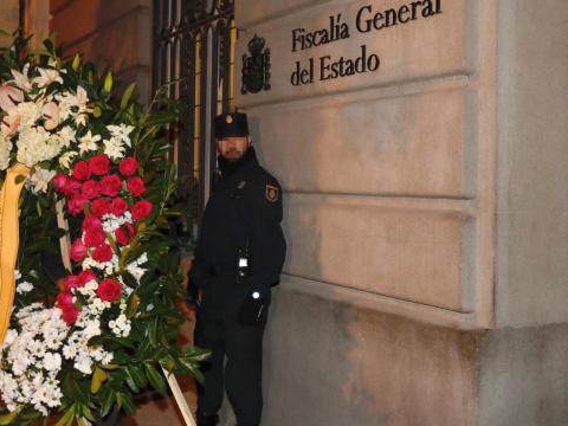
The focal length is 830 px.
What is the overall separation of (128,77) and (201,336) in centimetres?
460

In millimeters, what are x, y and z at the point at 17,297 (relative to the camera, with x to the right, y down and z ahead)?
(-1282, 407, 4021)

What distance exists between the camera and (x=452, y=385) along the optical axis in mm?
4129

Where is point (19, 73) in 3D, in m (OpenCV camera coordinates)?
(-1.27, -0.67, 4.00)

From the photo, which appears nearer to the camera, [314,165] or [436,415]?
[436,415]

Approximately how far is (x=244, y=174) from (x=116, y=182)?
1691 mm

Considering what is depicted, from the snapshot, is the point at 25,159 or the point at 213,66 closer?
the point at 25,159

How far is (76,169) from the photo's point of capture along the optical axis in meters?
3.83

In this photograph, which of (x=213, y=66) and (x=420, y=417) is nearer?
(x=420, y=417)

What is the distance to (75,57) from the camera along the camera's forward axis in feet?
14.1

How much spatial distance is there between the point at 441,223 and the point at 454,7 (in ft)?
3.62

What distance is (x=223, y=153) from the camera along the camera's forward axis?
5646 mm

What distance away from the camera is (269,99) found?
6038 mm

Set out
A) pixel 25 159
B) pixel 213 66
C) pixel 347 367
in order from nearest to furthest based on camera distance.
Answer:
pixel 25 159 → pixel 347 367 → pixel 213 66

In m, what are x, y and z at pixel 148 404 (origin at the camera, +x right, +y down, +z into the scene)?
(-1.10, 1.55, 6.75)

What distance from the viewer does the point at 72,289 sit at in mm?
3748

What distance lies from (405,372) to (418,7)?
78.2 inches

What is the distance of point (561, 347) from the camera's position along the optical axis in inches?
167

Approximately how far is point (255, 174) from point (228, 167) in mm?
189

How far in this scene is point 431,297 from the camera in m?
4.38

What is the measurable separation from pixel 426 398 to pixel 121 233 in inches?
70.8

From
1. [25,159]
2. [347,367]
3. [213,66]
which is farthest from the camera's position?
[213,66]

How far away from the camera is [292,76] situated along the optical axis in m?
5.74
